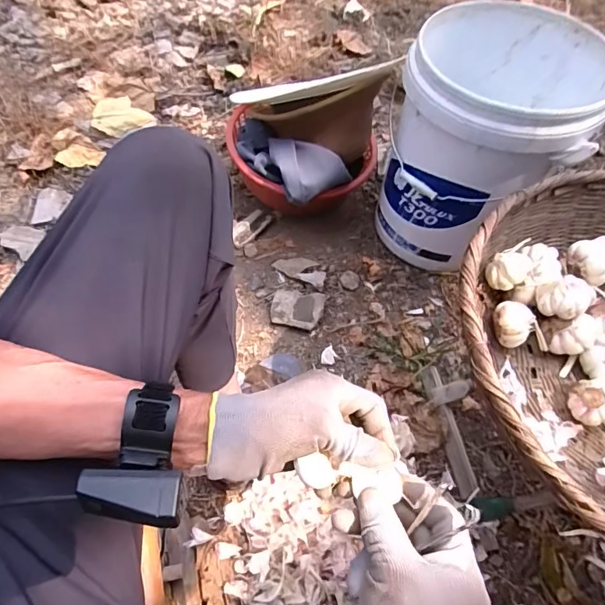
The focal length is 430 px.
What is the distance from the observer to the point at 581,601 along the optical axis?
652mm

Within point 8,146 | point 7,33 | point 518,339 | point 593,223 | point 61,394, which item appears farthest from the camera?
point 7,33

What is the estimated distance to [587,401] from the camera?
1.552 feet

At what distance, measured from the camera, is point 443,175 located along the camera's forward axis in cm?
81.4

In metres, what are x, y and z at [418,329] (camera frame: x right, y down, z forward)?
(0.229, 0.058, 0.894)

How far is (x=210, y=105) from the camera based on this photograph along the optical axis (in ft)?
4.040

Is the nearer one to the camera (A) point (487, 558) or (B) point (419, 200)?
(A) point (487, 558)

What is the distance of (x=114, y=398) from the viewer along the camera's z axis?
0.966 ft

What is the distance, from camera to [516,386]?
49.2cm

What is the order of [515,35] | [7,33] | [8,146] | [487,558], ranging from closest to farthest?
[487,558], [515,35], [8,146], [7,33]

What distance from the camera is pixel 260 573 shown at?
1.980ft

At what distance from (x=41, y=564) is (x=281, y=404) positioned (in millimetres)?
205

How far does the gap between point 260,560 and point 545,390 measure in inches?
17.70

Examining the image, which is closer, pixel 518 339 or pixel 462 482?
pixel 518 339

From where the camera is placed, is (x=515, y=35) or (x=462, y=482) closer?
(x=462, y=482)

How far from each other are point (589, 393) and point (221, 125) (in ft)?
3.388

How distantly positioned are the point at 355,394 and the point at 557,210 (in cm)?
41.0

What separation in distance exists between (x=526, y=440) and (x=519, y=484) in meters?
0.487

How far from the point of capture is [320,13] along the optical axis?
1.532m

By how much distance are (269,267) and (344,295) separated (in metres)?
0.173

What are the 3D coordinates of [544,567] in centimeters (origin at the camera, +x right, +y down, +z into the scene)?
(38.0, 42.2, 68.7)

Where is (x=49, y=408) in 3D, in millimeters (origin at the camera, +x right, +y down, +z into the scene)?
(-174, 73, 280)

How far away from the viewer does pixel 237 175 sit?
41.97 inches
